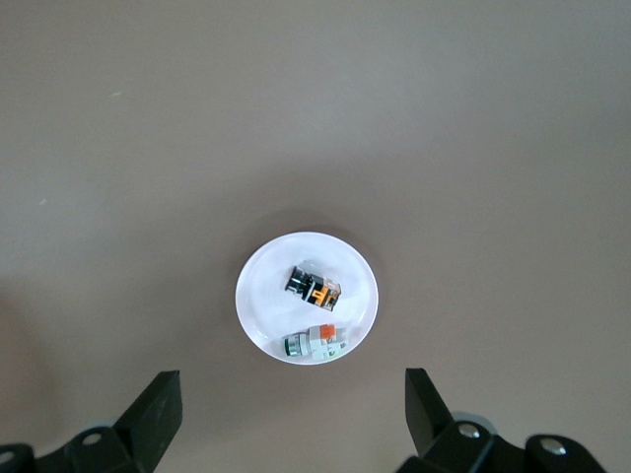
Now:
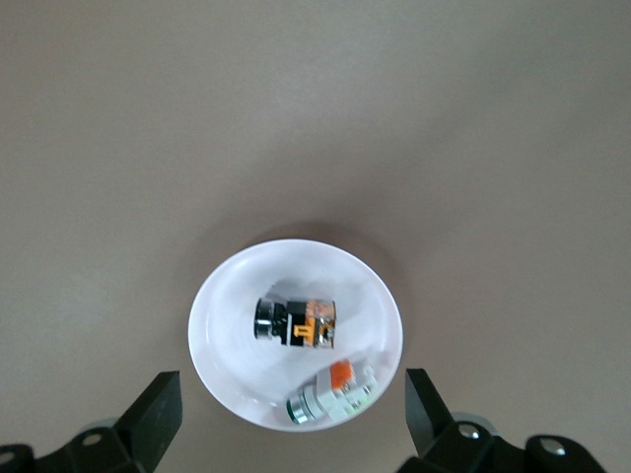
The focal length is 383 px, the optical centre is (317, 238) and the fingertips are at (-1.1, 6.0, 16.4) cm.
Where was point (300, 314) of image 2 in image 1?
[319, 284]
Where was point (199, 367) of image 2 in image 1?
[237, 298]
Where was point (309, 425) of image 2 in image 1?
[297, 358]
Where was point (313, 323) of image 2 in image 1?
[325, 292]
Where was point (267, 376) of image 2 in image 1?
[275, 320]
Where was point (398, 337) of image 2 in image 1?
[371, 320]
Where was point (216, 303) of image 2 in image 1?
[262, 261]
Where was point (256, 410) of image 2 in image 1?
[261, 340]
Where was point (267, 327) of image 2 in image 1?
[296, 285]
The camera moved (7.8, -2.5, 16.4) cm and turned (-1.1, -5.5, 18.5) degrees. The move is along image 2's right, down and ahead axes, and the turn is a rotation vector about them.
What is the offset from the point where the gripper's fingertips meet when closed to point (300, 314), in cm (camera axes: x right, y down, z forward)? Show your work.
Same point in image 1: (319, 284)
Lens distortion: small
Corrected for the turn = (319, 284) rotated by (1.1, 5.5, -18.5) degrees = (369, 268)
Parallax in x = 369 − 300 = 69 px
Pixels from centre = 369 − 317 = 52 px
Depth = (focal length × move right − pixels from centre × move ahead) ÷ parallax = (383 × 7.8 − 52 × 16.4) ÷ 69 = (2987.4 − 852.8) ÷ 69 = 2134.6 ÷ 69 = 30.9 cm
Right of the camera = (x − centre x) × depth ÷ focal length = (300 − 317) × 30.9 ÷ 383 = -1.4 cm
Down from the camera = (y − centre y) × depth ÷ focal length = (314 − 238) × 30.9 ÷ 383 = 6.1 cm
From the fingertips = (right, down, depth) − fingertips = (-1.4, 6.1, 30.9) − (-1.1, 6.0, 16.4) = (-0.3, 0.1, 14.5) cm
Would closing now pinch that exact spot? no
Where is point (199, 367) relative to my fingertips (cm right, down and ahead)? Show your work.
Same point in image 1: (237, 298)
Lens distortion: small
Corrected for the turn = (237, 298) rotated by (1.1, 5.5, -18.5) degrees = (296, 306)
Parallax in x = 296 − 199 = 97 px
Pixels from centre = 296 − 317 = -21 px
Depth = (focal length × move right − pixels from centre × move ahead) ÷ parallax = (383 × 7.8 − (-21) × 16.4) ÷ 97 = (2987.4 − (-344.4)) ÷ 97 = 3331.8 ÷ 97 = 34.3 cm
Right of the camera ≈ -10.7 cm
Down from the camera ≈ 11.7 cm
From the fingertips = (right, down, depth) − fingertips = (-10.7, 11.7, 34.3) − (-1.1, 6.0, 16.4) = (-9.6, 5.7, 17.9) cm
Would closing now pinch that exact spot? no
